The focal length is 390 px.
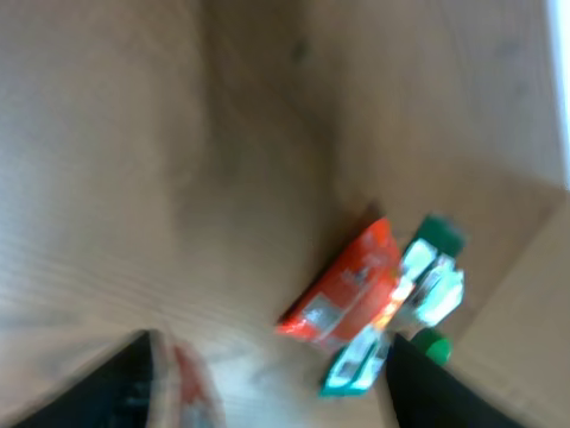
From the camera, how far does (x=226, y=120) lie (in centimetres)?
27.6

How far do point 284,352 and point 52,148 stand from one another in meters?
0.35

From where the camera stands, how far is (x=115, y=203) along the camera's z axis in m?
0.25

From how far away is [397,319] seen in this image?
52.8 centimetres

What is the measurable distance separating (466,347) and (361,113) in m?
0.69

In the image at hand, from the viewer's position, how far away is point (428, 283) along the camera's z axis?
581 mm

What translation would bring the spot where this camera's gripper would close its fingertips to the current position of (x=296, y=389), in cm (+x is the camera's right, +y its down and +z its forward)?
(2.0, 20.3, 42.6)

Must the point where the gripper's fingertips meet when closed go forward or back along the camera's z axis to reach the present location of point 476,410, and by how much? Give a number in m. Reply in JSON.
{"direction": "back", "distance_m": 0.035}

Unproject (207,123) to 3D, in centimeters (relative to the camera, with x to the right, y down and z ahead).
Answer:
(-5.5, -6.3, 26.7)

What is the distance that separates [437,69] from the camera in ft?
1.30

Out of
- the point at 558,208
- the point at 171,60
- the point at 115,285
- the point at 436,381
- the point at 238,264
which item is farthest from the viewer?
the point at 558,208

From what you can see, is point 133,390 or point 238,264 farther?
point 238,264

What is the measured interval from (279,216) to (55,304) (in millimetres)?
191

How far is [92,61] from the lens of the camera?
20.8cm

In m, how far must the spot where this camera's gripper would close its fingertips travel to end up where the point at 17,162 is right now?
0.19

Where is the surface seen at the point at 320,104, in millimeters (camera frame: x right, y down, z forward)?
(29, -91, 322)

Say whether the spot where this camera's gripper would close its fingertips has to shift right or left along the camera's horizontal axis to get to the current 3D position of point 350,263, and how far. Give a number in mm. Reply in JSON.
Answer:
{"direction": "right", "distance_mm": 74}

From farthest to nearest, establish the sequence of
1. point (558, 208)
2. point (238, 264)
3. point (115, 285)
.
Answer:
point (558, 208)
point (238, 264)
point (115, 285)

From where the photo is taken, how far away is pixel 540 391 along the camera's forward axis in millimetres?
751

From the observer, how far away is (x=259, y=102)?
0.940 ft

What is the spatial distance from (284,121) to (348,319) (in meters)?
0.24

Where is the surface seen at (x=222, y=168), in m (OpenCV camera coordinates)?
(-0.048, -0.035, 0.292)

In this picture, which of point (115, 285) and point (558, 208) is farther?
point (558, 208)

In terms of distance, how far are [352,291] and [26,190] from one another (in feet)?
1.04

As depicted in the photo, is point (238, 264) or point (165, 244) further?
point (238, 264)

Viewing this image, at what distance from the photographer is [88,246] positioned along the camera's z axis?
0.836 ft

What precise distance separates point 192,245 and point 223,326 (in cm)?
10.8
